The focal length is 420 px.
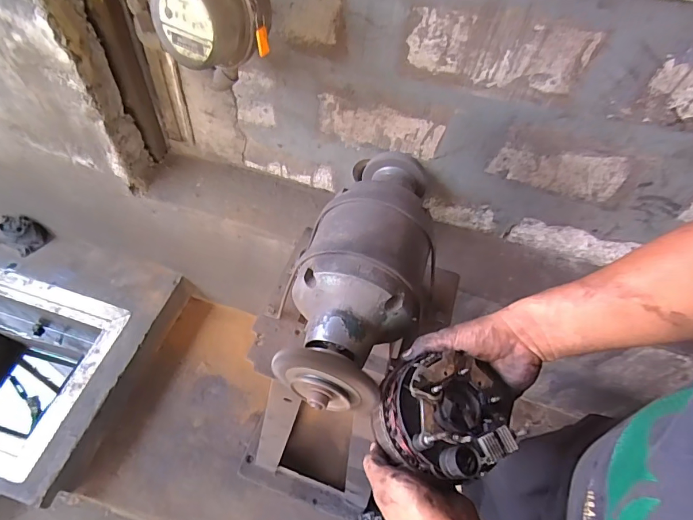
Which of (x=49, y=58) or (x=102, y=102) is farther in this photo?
(x=102, y=102)

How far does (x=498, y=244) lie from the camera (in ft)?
3.797

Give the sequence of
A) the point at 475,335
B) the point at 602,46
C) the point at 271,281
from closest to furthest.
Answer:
the point at 475,335
the point at 602,46
the point at 271,281

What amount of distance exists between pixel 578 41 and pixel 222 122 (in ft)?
2.625

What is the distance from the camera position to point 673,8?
68.7 centimetres

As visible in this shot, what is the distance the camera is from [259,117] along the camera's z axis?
1052mm

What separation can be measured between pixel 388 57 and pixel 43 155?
967 mm

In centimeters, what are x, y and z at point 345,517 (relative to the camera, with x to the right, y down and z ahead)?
(-0.7, 71.1, 114.8)

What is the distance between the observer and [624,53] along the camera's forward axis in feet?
2.484

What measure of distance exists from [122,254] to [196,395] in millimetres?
553

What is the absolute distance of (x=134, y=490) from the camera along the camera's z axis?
44.38 inches

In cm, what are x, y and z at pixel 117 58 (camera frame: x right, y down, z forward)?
(-55.5, -48.8, 96.6)

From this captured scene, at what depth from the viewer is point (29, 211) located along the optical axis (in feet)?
4.499

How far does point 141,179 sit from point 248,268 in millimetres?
399

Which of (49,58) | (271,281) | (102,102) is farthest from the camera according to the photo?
(271,281)

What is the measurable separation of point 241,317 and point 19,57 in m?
0.976

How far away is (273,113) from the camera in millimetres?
1033

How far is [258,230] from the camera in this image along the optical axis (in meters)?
1.127

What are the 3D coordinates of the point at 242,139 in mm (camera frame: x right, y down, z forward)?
(-288, -331, 1125)

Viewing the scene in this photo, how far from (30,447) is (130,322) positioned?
0.422m

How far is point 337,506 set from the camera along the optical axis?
1.168 m

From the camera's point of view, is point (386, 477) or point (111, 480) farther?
point (111, 480)

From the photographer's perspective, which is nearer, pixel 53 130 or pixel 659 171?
pixel 659 171
